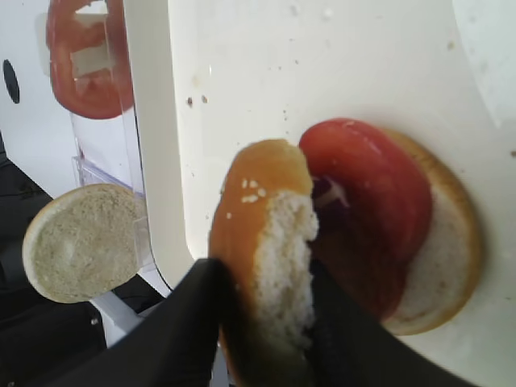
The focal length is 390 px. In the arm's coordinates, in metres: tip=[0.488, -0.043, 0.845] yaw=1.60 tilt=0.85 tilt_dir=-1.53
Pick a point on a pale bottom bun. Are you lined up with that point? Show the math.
Pale bottom bun: pixel (77, 254)
Going straight down, the gripper lands at: (334, 248)
Error right in the picture ≈ -0.196 m
Error up in the picture ≈ -0.082 m
Picture right, in the arm's axes = (cos(yaw), sin(yaw)) = (cos(1.60), sin(1.60)) = (-0.029, 1.000)
Picture up, in the arm's axes = (-sin(yaw), cos(yaw)) = (-1.000, -0.029)
Move = error right × picture right + error up × picture up = -0.196 × (-0.029, 1.000) + (-0.082) × (-1.000, -0.029) = (0.088, -0.194) m
New position = tip + move = (0.488, -0.043) + (0.088, -0.194) = (0.576, -0.237) m
Length of the move = √(0.088² + (-0.194)²) = 0.213 m
Lined up (within 0.02 m)? 0.213 ≥ 0.02, so no
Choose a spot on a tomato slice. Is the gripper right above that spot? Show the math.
Tomato slice: pixel (384, 233)
Going straight down, the gripper lands at: (334, 248)
Error right in the picture ≈ 0.014 m
Error up in the picture ≈ 0.010 m
Picture right, in the arm's axes = (cos(yaw), sin(yaw)) = (cos(1.60), sin(1.60)) = (-0.029, 1.000)
Picture up, in the arm's axes = (-sin(yaw), cos(yaw)) = (-1.000, -0.029)
Move = error right × picture right + error up × picture up = 0.014 × (-0.029, 1.000) + 0.010 × (-1.000, -0.029) = (-0.010, 0.014) m
New position = tip + move = (0.488, -0.043) + (-0.010, 0.014) = (0.478, -0.029) m
Length of the move = √((-0.010)² + 0.014²) = 0.017 m
Lined up (within 0.02 m)? 0.017 < 0.02, so yes
